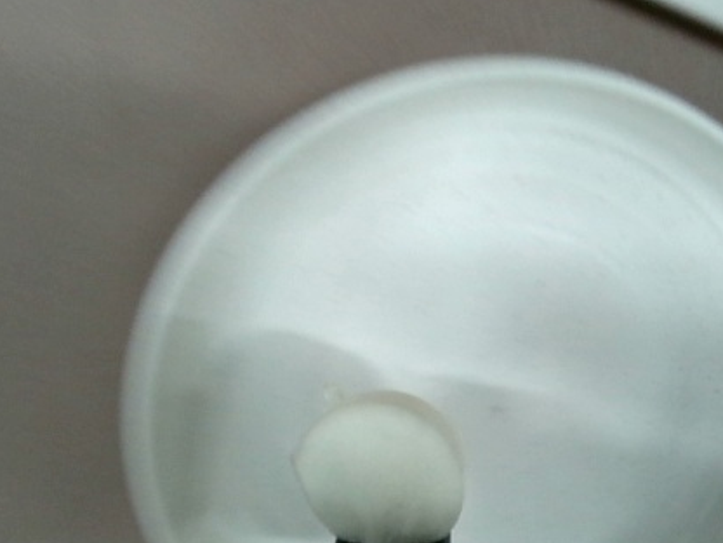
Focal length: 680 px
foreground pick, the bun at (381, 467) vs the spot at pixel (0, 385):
bun at (381, 467)
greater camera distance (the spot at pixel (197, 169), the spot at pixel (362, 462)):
spot at pixel (197, 169)
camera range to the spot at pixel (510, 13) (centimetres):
18.0
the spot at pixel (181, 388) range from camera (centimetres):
19.6
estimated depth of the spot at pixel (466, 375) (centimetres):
19.5
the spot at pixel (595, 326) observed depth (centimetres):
19.2
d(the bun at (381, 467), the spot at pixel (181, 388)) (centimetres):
8.2
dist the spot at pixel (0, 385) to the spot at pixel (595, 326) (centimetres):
17.3
